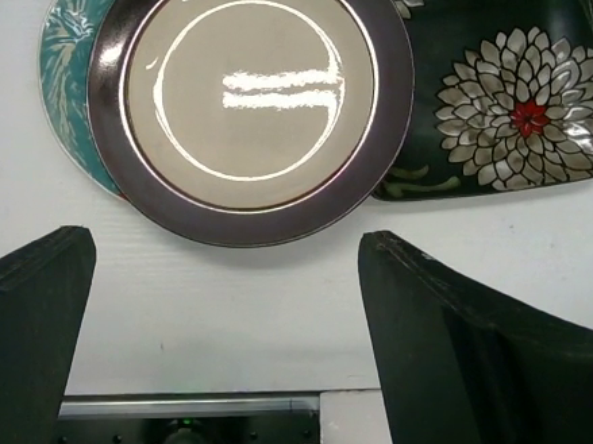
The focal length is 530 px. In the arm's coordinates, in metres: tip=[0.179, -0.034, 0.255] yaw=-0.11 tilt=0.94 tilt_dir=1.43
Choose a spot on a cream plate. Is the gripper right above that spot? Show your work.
Cream plate: at (249, 82)
Where the gripper would land: (220, 222)
Gap right in the picture: about 0.019 m
Gap up in the picture: about 0.098 m
Picture right, in the arm's axes = (cos(yaw), sin(yaw)) = (cos(-0.11), sin(-0.11)) = (0.994, -0.110)
Picture up, in the arm's axes = (-sin(yaw), cos(yaw)) = (0.110, 0.994)
Move = gap right * picture right + gap up * picture up = 0.019 * (0.994, -0.110) + 0.098 * (0.110, 0.994) = (0.030, 0.095) m
Target = tip + move = (0.179, -0.034) + (0.030, 0.095) = (0.209, 0.061) m
Length of the move = sqrt(0.030^2 + 0.095^2) = 0.100 m
Lined up (within 0.02 m)? 0.100 >= 0.02, so no
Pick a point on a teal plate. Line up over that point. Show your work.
Teal plate: at (74, 49)
Where the gripper would land: (220, 222)
Gap right in the picture: about -0.106 m
Gap up in the picture: about 0.124 m
Picture right, in the arm's axes = (cos(yaw), sin(yaw)) = (cos(-0.11), sin(-0.11)) = (0.994, -0.110)
Picture up, in the arm's axes = (-sin(yaw), cos(yaw)) = (0.110, 0.994)
Move = gap right * picture right + gap up * picture up = -0.106 * (0.994, -0.110) + 0.124 * (0.110, 0.994) = (-0.092, 0.135) m
Target = tip + move = (0.179, -0.034) + (-0.092, 0.135) = (0.087, 0.101) m
Length of the move = sqrt((-0.092)^2 + 0.135^2) = 0.163 m
Lined up already (within 0.02 m)? 0.163 >= 0.02, so no
